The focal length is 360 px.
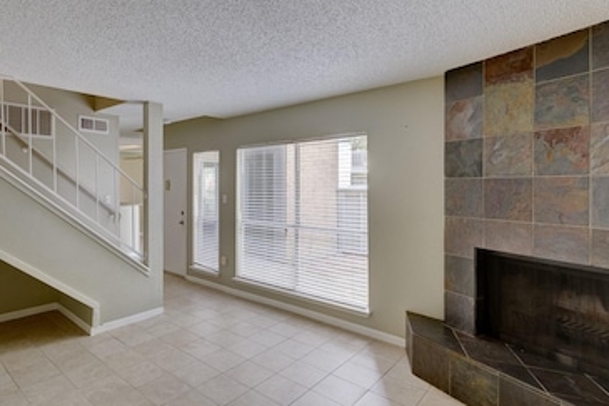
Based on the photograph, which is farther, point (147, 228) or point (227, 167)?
point (227, 167)

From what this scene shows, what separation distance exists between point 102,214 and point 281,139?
2.49 meters

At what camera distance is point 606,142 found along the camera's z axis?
2.62 metres

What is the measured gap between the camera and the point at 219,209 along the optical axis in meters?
4.89

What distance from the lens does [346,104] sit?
3829 millimetres

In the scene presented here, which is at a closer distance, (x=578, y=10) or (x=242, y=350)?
(x=578, y=10)

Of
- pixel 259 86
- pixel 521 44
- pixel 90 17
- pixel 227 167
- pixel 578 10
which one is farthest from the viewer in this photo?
pixel 227 167

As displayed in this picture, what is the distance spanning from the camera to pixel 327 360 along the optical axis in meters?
3.17

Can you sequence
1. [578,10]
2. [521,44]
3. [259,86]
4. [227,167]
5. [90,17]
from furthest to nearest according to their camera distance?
[227,167], [259,86], [521,44], [578,10], [90,17]

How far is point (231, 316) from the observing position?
3938 mm

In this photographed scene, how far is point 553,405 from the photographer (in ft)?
7.77

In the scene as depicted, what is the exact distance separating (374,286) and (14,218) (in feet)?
11.0

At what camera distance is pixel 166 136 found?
5.48 meters

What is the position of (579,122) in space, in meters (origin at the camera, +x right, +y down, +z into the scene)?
(1.63, -0.51, 2.71)

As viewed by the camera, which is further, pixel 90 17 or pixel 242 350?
pixel 242 350

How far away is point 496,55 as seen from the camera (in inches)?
120

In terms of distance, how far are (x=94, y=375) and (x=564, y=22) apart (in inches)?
154

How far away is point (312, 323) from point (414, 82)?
2.59 metres

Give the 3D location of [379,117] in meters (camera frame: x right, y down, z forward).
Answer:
(0.62, -0.82, 3.65)

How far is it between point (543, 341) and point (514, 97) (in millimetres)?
1720

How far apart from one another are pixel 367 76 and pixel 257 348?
2.58 m

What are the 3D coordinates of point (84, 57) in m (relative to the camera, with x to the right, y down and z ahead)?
(-1.63, -1.07, 2.28)

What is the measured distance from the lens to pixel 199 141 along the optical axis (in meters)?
5.04
